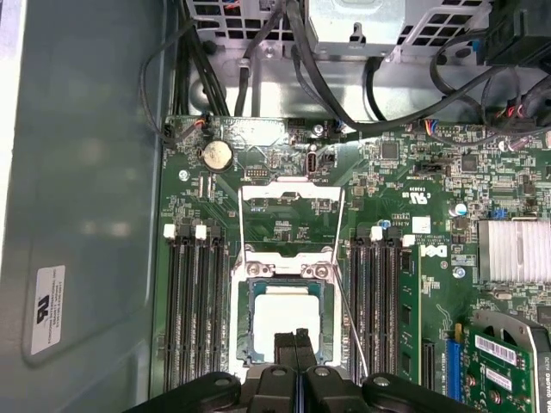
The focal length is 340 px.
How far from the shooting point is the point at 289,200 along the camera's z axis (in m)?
0.241

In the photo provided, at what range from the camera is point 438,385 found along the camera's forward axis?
230mm

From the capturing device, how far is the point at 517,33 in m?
0.176

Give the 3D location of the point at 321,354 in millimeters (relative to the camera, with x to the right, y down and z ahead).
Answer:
(32, 97, 228)

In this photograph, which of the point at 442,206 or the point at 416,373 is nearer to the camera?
the point at 416,373

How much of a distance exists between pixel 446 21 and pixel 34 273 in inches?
10.81

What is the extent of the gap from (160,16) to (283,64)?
0.094 meters

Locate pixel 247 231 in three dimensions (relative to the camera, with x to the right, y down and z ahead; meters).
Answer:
(-0.018, 0.015, 0.239)

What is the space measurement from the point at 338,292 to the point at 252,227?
2.92 inches

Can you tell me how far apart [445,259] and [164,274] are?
19.7 cm

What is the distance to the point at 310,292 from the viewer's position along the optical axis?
0.230 m

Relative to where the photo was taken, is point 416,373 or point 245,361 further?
point 245,361

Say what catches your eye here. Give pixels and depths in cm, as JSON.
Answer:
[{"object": "cpu cover", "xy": [288, 268], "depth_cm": 23.1}, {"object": "silvery square cpu", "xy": [287, 313], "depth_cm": 22.6}]

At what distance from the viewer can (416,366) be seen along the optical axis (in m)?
0.204

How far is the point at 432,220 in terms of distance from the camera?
241mm

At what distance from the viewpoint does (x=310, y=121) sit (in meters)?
0.247

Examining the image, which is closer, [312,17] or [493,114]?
[312,17]

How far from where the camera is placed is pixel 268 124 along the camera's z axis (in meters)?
0.247
